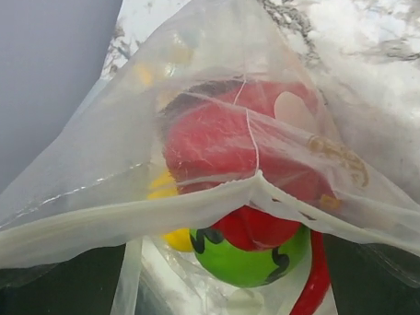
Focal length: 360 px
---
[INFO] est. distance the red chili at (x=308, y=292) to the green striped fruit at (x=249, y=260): 37 millimetres
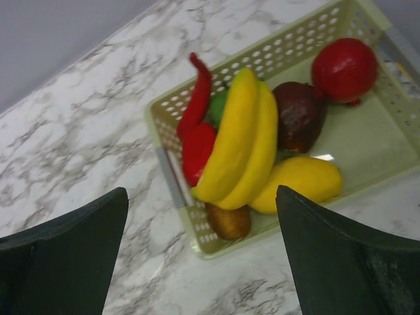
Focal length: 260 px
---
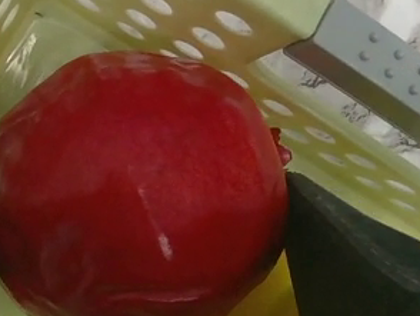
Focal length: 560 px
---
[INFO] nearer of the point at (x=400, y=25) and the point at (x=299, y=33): The point at (x=299, y=33)
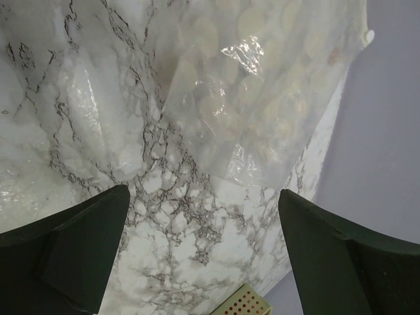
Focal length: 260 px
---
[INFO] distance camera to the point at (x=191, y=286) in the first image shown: 348 millimetres
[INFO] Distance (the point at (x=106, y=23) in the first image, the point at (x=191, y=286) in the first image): 445 millimetres
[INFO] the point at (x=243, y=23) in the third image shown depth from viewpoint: 115 millimetres
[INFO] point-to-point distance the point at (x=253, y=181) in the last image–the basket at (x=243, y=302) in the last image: 401 millimetres
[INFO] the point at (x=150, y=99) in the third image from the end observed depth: 437 millimetres
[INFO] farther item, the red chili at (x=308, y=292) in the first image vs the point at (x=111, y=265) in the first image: The red chili at (x=308, y=292) in the first image
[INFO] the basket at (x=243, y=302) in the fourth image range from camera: 638 millimetres
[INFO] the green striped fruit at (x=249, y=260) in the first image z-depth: 203 millimetres
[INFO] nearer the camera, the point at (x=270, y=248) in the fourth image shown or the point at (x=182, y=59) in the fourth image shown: The point at (x=182, y=59) in the fourth image shown
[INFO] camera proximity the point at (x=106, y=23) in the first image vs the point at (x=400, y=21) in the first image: The point at (x=400, y=21) in the first image
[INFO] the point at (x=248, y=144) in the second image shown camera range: 257 millimetres
